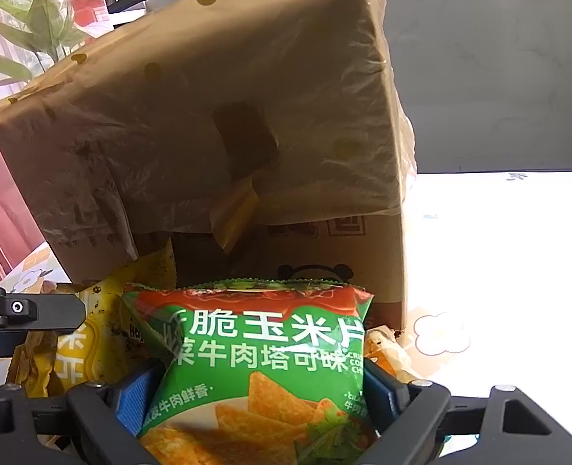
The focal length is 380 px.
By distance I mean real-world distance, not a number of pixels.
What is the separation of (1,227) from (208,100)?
1.884ft

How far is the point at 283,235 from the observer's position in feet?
0.72

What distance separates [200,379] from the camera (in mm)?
104

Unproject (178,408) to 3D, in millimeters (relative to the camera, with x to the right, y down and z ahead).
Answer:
(-31, 51, 99)

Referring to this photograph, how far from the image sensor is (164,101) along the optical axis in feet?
0.60

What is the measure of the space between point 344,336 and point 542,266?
240 mm

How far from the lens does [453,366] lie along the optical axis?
8.34 inches

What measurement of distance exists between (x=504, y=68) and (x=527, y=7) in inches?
11.21

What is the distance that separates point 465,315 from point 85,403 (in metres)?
0.24

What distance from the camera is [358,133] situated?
17.3 centimetres

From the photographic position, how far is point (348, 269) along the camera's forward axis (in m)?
0.22

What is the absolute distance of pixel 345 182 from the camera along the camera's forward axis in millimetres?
189

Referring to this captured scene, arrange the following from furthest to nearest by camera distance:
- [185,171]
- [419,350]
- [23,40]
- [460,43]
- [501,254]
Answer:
[460,43] > [23,40] > [501,254] > [419,350] > [185,171]

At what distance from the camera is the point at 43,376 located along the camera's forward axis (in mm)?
160

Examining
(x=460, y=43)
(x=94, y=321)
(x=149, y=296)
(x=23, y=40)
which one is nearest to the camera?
(x=149, y=296)

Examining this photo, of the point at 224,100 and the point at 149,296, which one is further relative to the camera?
the point at 224,100

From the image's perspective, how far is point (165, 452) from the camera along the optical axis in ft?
0.29

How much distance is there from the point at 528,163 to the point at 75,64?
1.67 metres

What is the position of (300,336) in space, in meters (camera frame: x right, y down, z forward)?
(0.005, 0.033, 0.117)

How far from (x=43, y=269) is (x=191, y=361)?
492mm

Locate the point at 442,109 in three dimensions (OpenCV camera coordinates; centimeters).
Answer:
(60.9, -48.4, 134.9)

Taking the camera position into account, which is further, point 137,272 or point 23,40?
point 23,40

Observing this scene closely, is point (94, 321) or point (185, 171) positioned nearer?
point (94, 321)
